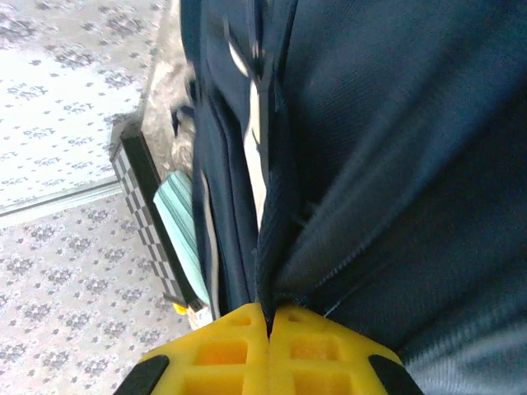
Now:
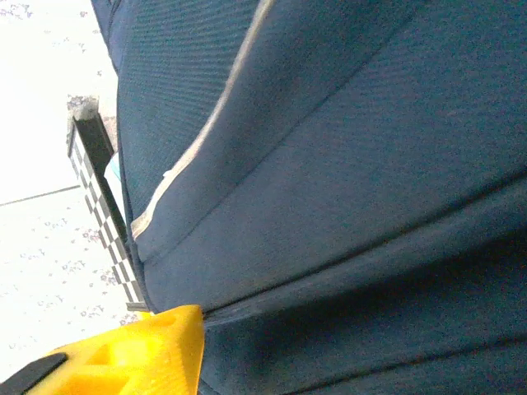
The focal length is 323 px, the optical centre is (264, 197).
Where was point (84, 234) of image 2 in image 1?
[122, 226]
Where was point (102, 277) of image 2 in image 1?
[139, 265]
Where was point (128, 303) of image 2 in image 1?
[165, 293]
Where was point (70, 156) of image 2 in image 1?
[112, 161]
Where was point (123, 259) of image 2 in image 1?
[163, 261]
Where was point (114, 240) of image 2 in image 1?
[155, 243]
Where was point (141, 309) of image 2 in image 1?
[176, 302]
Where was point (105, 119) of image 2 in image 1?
[148, 140]
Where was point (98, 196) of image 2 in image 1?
[141, 205]
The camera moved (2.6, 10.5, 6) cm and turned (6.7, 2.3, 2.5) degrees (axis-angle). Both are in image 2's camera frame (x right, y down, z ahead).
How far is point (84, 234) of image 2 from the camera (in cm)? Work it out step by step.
Same point in image 1: (122, 226)
Lens distortion: small
Corrected for the turn = (122, 226) rotated by (-6.7, -2.3, -2.5) degrees = (106, 272)
Parallax in y = 272 - 234 = 38 px
Pixels from centre = 272 - 197 = 75 px
Depth = (focal length * move down - pixels from centre * move ahead) / parallax = (323 * 10.5 - 75 * 6) / 38 = (3391.5 - 450) / 38 = 2941.5 / 38 = 77.4 cm
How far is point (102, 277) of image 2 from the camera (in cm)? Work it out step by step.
Same point in image 1: (139, 265)
Lens distortion: small
Corrected for the turn = (139, 265) rotated by (-6.7, -2.3, -2.5) degrees = (123, 313)
Parallax in y = 313 - 277 = 36 px
Pixels from centre = 313 - 197 = 116 px
Depth = (focal length * move down - pixels from centre * move ahead) / parallax = (323 * 10.5 - 116 * 6) / 36 = (3391.5 - 696) / 36 = 2695.5 / 36 = 74.9 cm
